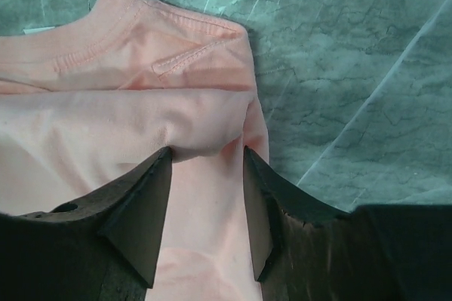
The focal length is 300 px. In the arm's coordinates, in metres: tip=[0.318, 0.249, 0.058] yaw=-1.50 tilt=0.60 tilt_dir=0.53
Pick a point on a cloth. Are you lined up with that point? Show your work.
Cloth: at (73, 101)
Going straight down, the gripper lands at: (209, 150)
Gap right in the image ≈ -0.084 m
Gap up in the image ≈ 0.019 m
Image right, in the arm's axes = (cos(yaw), sin(yaw)) = (cos(-1.50), sin(-1.50)) = (0.071, -0.997)
Image up, in the arm's axes = (-sin(yaw), cos(yaw)) = (0.997, 0.071)
Move = gap right * image right + gap up * image up = -0.084 * (0.071, -0.997) + 0.019 * (0.997, 0.071) = (0.013, 0.085) m
Target = tip + move = (0.318, 0.249) + (0.013, 0.085) = (0.331, 0.334) m
Distance to move = sqrt(0.013^2 + 0.085^2) = 0.086 m
Lined up (within 0.02 m)? 0.086 >= 0.02, so no
